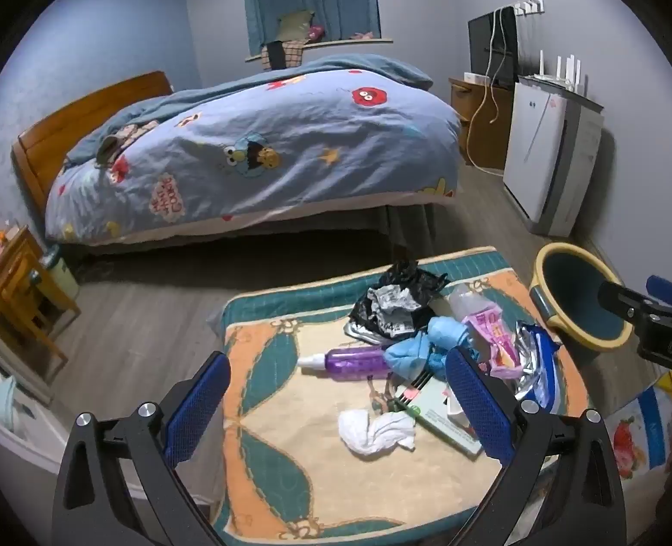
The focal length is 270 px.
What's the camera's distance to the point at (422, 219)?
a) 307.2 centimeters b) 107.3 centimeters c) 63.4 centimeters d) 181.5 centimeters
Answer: c
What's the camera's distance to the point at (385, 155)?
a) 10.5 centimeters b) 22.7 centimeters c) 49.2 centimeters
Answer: c
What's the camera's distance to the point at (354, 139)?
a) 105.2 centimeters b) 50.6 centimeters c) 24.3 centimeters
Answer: b
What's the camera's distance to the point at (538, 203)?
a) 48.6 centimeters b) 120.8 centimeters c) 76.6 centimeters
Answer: c
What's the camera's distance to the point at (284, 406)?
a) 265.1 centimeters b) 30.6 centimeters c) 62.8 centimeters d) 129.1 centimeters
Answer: b
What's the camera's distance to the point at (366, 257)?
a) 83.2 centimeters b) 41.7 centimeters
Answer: a
